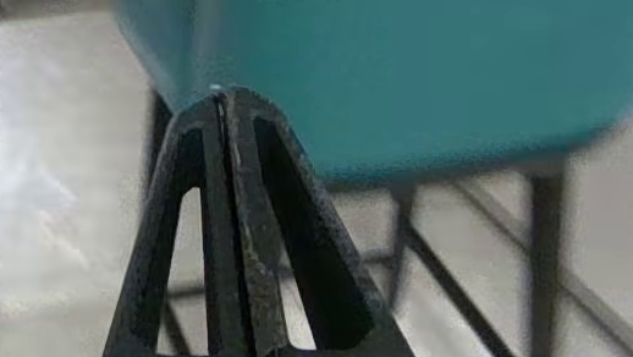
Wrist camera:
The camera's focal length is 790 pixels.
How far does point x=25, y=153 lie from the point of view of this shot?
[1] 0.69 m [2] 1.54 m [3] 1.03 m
2

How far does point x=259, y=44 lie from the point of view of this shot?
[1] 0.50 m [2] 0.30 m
1

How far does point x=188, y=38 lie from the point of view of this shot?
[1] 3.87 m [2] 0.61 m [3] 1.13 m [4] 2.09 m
2

